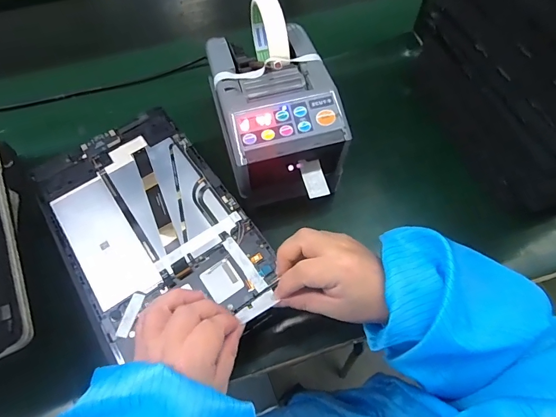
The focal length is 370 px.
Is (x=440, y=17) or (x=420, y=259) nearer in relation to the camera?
(x=420, y=259)

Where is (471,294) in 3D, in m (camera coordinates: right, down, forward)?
(0.155, 0.069, 0.299)

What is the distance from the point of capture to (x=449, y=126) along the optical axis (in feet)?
1.611

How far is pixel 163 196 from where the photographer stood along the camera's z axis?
36.0cm

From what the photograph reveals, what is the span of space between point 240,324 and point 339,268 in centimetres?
8.9

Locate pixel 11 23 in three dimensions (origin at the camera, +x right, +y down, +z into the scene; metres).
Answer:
(-0.537, -0.373, 0.756)

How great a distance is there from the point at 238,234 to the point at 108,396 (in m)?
0.159

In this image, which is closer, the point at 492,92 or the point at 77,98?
the point at 492,92

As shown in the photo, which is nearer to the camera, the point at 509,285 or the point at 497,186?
the point at 509,285

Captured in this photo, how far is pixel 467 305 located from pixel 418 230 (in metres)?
0.067

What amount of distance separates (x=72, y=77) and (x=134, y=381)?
0.582 metres

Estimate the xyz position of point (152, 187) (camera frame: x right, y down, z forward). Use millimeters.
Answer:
(-123, -20, 366)

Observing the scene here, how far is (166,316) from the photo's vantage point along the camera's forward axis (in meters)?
0.268

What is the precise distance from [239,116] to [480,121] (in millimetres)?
282

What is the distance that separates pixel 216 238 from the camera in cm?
33.7

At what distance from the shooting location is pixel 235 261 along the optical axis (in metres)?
0.324

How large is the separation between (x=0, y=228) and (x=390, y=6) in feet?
2.458

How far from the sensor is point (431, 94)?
1.660ft

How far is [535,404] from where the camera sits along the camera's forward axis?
23.9cm

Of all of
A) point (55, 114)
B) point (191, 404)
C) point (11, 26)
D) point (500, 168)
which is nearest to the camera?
point (191, 404)

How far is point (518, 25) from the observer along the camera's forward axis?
0.346 metres

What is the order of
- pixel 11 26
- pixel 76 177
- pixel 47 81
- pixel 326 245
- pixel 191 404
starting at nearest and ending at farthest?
pixel 191 404 < pixel 326 245 < pixel 76 177 < pixel 47 81 < pixel 11 26

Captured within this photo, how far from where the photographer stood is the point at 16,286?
1.034 ft
